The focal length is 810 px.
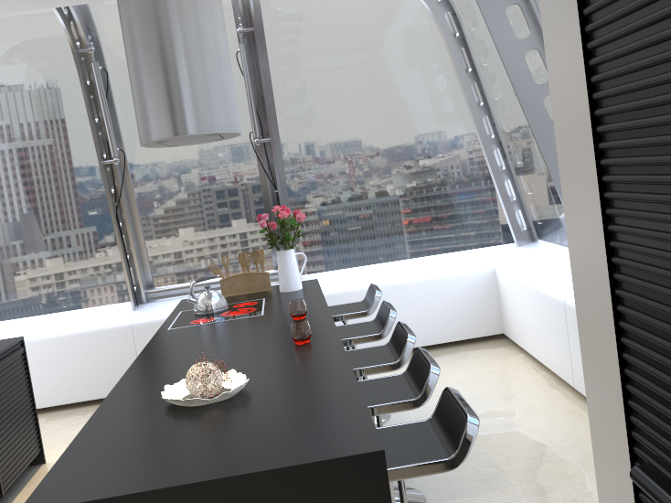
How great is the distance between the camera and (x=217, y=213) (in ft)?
22.9

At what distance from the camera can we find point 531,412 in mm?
4980

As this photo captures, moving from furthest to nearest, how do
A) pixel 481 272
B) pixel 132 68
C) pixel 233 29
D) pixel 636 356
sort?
1. pixel 481 272
2. pixel 233 29
3. pixel 132 68
4. pixel 636 356

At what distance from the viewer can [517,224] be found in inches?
282

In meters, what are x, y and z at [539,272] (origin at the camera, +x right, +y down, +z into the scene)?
(1.51, 0.16, 5.96)

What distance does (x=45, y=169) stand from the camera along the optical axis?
21.9 ft

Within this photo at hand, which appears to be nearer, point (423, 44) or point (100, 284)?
point (423, 44)

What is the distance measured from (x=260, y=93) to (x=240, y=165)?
2.07ft

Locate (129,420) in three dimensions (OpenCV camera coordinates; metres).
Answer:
(-0.74, 0.61, 2.97)

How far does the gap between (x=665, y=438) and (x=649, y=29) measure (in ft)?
2.28

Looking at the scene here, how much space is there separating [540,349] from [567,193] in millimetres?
4255

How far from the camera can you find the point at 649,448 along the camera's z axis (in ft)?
4.83

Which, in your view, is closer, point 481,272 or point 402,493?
point 402,493

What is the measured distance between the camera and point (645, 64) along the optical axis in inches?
49.1

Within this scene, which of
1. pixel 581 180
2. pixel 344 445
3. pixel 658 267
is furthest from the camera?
pixel 344 445

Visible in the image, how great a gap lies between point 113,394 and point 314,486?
141 centimetres

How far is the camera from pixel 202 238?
7.04m

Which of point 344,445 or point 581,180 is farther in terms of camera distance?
point 344,445

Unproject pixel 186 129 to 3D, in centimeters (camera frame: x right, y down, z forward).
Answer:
(-81, -67, 444)

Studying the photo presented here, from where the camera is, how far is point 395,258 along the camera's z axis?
24.0ft

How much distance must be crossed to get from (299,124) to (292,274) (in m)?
1.71

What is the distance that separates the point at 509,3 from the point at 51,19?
344 centimetres

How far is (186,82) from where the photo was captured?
4423 mm
